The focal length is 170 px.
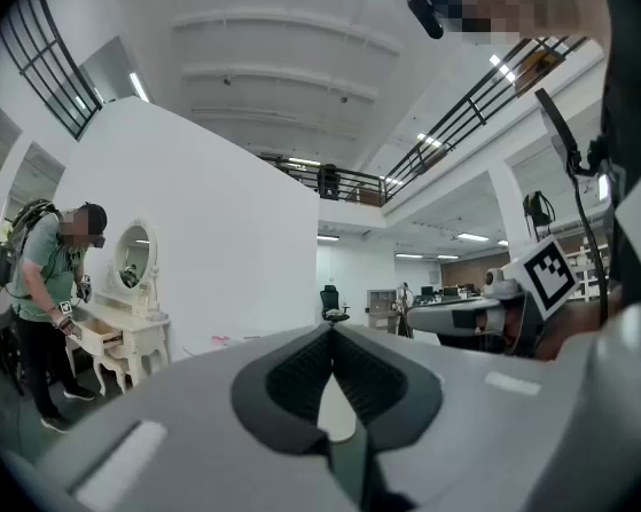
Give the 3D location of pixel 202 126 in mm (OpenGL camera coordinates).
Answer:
(-3790, 3969, -4038)

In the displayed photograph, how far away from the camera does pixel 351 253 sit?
174.52 inches

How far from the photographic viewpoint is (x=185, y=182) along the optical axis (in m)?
1.326

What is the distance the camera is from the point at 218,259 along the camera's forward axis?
1.316 meters

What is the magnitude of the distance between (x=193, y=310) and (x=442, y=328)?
160.2cm

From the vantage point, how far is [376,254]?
181.22 inches

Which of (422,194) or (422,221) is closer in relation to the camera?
(422,194)

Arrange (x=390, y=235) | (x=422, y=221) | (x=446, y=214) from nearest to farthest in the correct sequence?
(x=446, y=214) < (x=422, y=221) < (x=390, y=235)

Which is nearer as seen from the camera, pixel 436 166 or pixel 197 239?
pixel 197 239

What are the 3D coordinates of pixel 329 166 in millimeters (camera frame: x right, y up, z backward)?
(176, 1862, -3324)

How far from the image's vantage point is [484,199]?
6.883ft

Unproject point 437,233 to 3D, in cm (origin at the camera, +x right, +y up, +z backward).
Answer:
(287.3, 53.5, -370.9)

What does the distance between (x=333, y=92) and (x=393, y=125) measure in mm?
1816

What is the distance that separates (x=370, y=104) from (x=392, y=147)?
5.754 feet

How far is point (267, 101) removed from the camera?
3588 mm

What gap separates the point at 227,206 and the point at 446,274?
752.4 cm

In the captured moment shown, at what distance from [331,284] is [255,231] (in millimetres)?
3027

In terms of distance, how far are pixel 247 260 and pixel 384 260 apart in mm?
4049

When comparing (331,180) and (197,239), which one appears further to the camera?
(331,180)

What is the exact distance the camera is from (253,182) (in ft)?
4.835

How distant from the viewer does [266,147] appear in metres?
5.156

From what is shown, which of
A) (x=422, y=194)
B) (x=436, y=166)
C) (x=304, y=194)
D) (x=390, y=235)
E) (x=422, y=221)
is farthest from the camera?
(x=390, y=235)

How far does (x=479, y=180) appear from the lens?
1479 mm
